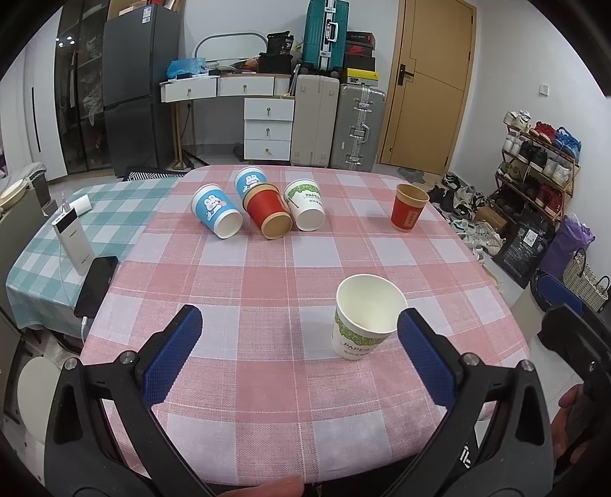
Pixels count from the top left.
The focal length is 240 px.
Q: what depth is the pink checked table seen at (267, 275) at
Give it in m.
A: 0.342 metres
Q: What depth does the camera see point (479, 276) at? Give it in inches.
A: 14.8 inches
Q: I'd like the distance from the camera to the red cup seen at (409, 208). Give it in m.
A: 0.430 metres
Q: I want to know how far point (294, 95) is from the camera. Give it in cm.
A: 143.3 centimetres
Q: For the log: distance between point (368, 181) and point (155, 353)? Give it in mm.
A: 685 millimetres
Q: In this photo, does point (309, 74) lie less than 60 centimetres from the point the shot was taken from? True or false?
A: False
